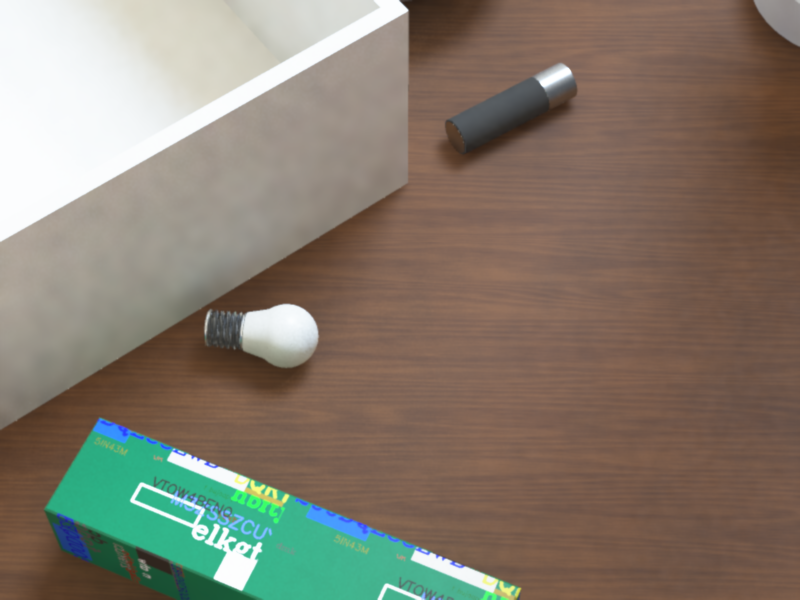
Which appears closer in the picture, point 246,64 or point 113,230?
point 113,230

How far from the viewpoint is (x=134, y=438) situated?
2.218ft

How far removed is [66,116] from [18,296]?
0.564 ft

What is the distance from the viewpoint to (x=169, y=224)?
2.277 feet

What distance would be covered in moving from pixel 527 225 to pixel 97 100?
21.8 centimetres

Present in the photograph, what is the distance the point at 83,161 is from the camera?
79.7 cm

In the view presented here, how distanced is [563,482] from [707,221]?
0.153 metres

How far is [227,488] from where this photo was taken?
66.4cm

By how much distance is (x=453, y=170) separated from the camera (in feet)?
2.616

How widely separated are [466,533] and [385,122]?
0.184 meters

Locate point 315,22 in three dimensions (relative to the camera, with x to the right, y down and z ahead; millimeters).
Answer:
(-38, -126, 762)

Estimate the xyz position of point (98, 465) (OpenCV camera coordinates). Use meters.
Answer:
(-0.120, 0.066, 0.670)

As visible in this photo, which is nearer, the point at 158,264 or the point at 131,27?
the point at 158,264

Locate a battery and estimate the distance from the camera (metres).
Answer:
(511,108), 0.796 metres

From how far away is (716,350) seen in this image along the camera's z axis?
74.4 centimetres

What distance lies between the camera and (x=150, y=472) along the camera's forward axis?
2.192ft

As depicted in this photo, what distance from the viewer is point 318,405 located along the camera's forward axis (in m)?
0.730

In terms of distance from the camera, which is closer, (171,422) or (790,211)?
(171,422)
